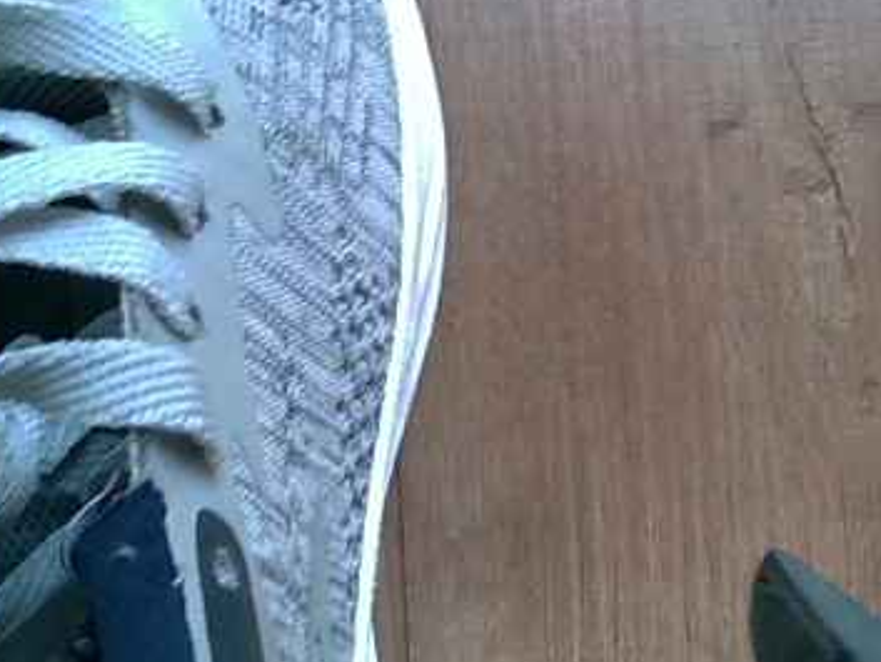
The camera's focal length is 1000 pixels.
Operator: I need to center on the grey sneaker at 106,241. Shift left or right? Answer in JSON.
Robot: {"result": "left"}
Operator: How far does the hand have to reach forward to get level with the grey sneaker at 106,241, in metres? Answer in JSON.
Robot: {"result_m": 0.015}
